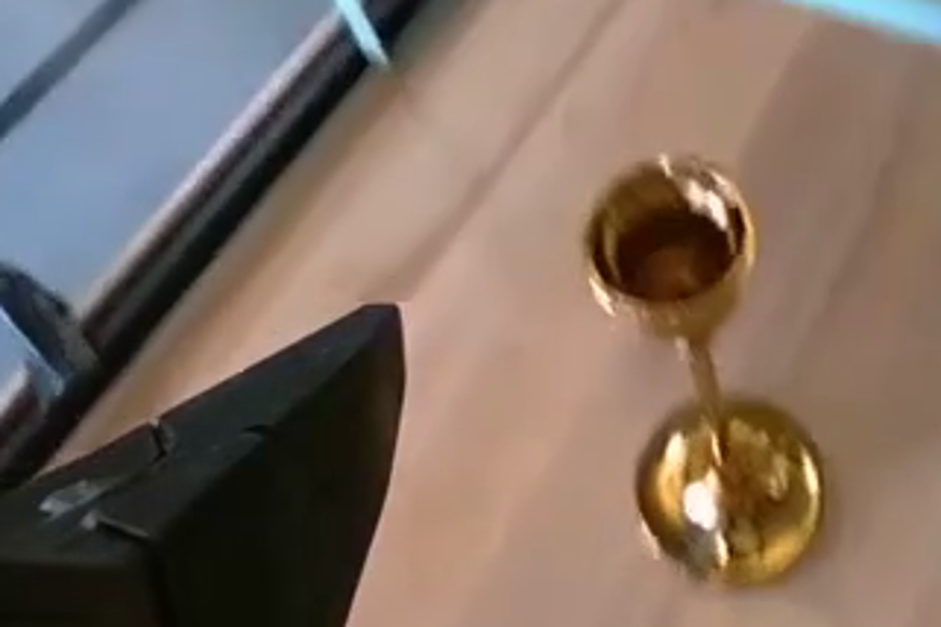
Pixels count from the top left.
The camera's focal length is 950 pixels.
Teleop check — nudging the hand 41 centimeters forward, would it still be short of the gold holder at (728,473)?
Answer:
no
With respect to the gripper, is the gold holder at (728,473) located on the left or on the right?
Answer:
right
